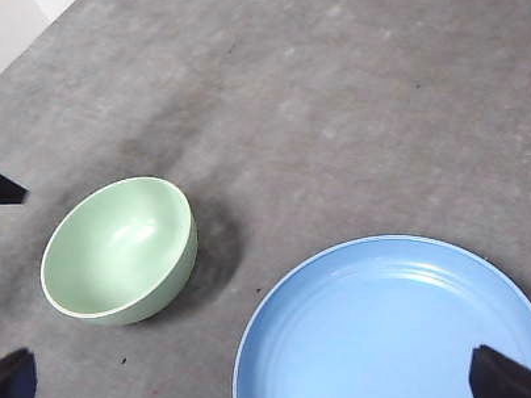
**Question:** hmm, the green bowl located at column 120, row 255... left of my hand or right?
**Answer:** Left.

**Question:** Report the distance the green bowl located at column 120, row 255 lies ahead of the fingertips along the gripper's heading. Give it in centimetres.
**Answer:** 38.7 cm.

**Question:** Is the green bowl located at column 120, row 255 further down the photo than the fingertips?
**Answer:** No.

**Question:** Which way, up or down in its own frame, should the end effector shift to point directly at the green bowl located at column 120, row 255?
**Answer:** Down.

